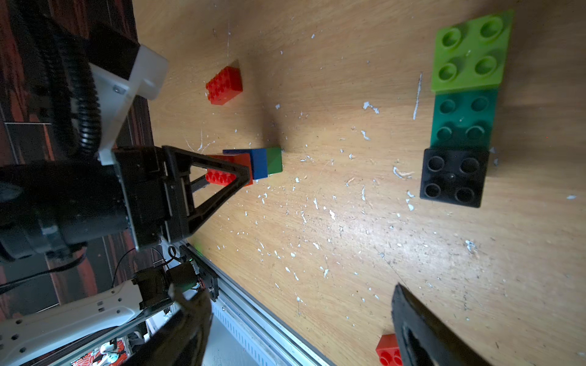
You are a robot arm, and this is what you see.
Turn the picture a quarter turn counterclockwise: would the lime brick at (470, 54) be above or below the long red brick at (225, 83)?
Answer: above
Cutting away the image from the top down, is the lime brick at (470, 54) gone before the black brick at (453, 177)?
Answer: yes
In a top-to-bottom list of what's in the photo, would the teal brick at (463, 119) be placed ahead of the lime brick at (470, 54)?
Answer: no
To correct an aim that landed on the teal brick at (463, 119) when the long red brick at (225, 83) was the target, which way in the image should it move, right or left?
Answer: left
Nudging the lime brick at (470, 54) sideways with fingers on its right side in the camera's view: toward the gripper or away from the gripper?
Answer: toward the gripper
